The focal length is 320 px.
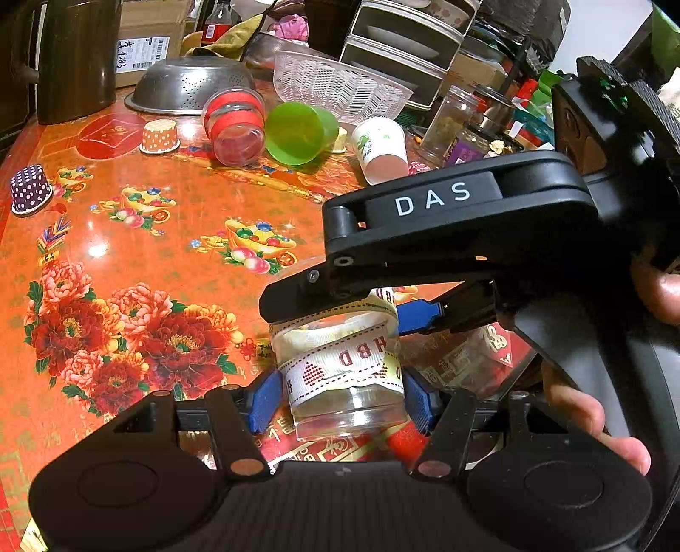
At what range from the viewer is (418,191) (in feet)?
0.261

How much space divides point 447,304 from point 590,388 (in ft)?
0.321

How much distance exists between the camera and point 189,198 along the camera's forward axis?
0.250 m

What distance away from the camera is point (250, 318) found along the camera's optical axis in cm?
19.6

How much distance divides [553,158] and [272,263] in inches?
7.85

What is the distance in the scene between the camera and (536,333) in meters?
0.096

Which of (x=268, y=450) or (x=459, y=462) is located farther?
(x=268, y=450)

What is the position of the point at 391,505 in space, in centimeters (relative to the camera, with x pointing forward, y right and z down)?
(4.8, 1.0, 3.7)

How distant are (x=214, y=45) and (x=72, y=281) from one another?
583 millimetres

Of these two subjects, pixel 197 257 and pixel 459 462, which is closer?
pixel 459 462

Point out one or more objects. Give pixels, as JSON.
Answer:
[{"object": "clear cup", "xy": [340, 369]}]

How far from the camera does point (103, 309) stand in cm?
16.1

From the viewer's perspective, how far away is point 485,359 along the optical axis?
24.1 centimetres

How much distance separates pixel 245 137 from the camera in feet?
0.891

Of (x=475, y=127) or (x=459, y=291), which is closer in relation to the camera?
(x=459, y=291)

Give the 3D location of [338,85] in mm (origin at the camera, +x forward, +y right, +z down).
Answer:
(371, -1, -302)

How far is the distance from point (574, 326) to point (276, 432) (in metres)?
0.148

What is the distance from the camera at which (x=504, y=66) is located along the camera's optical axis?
28.03 inches
